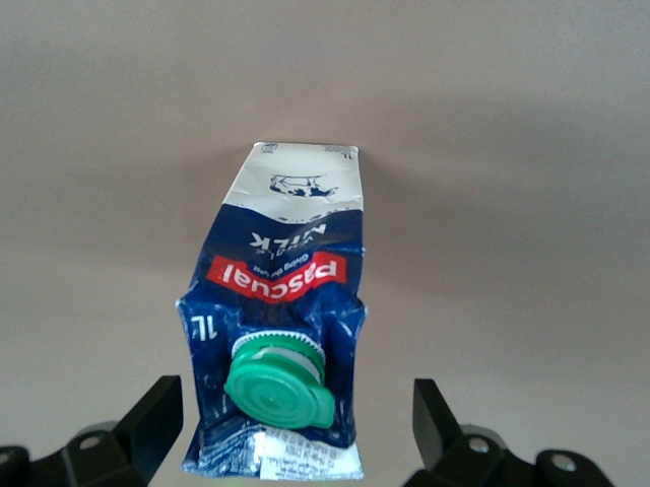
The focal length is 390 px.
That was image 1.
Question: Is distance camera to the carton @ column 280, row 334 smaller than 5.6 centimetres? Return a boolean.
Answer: False

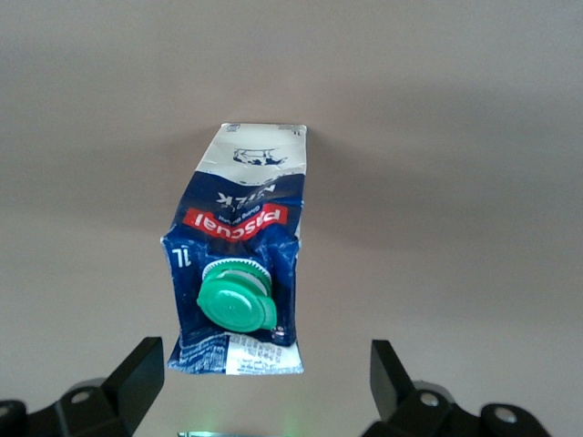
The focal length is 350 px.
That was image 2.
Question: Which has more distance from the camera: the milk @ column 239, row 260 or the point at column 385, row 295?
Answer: The point at column 385, row 295.

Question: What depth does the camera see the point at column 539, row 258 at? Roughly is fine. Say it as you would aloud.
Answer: Thirty-eight centimetres.

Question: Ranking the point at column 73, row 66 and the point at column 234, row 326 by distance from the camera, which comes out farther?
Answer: The point at column 73, row 66.

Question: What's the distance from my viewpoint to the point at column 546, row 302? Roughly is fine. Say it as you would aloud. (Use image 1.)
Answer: Thirty-five centimetres.

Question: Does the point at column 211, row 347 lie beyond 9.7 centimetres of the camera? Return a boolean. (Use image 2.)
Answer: True

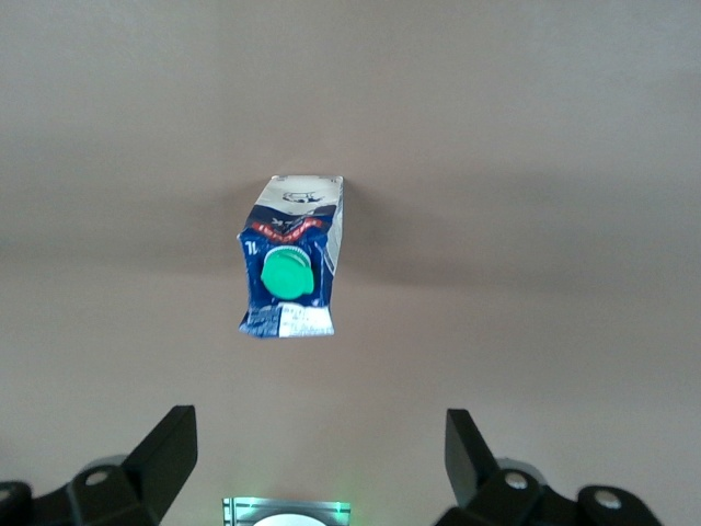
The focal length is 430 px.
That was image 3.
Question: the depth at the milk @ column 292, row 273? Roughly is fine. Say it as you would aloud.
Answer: Twenty-seven centimetres.

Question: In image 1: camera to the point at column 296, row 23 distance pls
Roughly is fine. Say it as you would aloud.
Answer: Twenty-four centimetres.

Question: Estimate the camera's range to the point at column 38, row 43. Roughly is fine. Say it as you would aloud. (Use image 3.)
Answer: Thirty-nine centimetres.

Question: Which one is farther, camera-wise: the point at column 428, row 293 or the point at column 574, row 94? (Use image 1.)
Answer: The point at column 428, row 293.

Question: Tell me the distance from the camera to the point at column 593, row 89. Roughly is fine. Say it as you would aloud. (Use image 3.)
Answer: Forty-one centimetres.

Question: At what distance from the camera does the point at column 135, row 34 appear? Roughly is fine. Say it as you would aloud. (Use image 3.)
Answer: Thirty-nine centimetres.

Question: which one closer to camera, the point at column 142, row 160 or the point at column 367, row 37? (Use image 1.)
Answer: The point at column 367, row 37.

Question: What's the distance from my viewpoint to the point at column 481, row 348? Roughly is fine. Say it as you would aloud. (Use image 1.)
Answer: Thirty-seven centimetres.

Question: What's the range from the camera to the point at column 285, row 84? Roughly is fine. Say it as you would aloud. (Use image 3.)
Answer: Forty-one centimetres.

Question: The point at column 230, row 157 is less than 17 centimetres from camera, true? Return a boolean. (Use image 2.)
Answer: False

